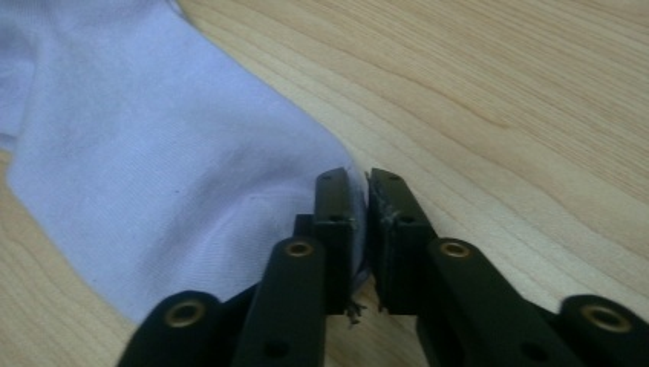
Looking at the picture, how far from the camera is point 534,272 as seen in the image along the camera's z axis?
107mm

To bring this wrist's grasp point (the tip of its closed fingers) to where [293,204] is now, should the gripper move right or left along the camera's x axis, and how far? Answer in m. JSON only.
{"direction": "left", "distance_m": 0.018}

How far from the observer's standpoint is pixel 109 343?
102mm

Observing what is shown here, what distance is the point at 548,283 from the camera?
0.105 metres

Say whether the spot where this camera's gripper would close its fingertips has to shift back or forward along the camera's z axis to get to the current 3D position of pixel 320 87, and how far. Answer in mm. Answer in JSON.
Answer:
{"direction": "forward", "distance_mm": 21}

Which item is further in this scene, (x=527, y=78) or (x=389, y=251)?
(x=527, y=78)

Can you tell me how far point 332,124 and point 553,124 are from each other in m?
0.084

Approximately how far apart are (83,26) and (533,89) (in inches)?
6.94

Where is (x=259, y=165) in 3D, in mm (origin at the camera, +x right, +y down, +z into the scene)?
(-19, -5, 97)

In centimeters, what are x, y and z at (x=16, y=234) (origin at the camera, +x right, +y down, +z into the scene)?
(-10.5, 1.8, 11.2)

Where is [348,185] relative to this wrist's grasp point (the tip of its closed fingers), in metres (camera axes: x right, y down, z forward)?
(-0.002, -0.006, -0.024)

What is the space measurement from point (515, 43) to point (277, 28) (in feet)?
0.334

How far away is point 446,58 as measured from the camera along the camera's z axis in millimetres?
138

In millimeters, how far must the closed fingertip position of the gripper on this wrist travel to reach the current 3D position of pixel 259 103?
46

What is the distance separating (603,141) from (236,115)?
0.440 feet

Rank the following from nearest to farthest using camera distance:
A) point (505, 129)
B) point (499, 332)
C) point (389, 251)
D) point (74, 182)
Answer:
point (499, 332) → point (389, 251) → point (74, 182) → point (505, 129)

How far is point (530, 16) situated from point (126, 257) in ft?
0.595

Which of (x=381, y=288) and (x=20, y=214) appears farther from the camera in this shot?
(x=20, y=214)

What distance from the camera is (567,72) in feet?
0.442

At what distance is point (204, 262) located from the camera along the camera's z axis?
3.46 inches

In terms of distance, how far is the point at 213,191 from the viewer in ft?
0.308

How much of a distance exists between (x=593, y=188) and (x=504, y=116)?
0.039 metres

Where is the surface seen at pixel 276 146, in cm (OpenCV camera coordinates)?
(-1.4, -1.1, 9.9)

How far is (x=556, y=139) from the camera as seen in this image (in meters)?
0.124

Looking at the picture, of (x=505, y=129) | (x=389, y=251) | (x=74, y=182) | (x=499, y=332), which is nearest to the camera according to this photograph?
(x=499, y=332)

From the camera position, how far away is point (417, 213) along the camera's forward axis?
7.7 centimetres

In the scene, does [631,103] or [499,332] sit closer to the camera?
[499,332]
